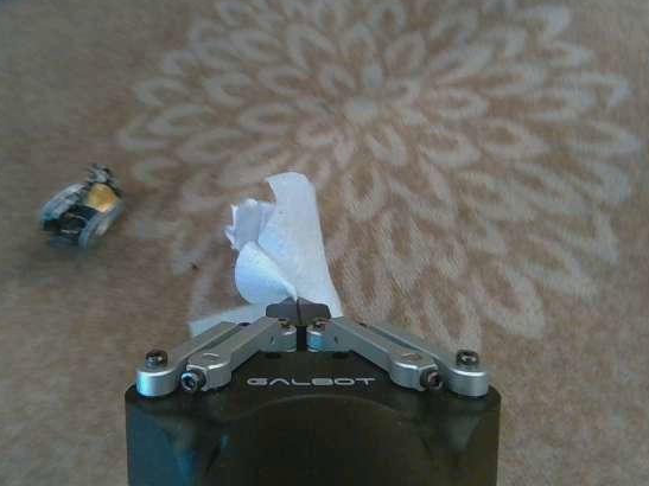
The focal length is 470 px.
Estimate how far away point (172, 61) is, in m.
0.48
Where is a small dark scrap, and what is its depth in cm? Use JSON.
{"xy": [82, 212], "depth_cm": 35.2}
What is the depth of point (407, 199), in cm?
37.7
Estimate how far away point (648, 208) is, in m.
0.35
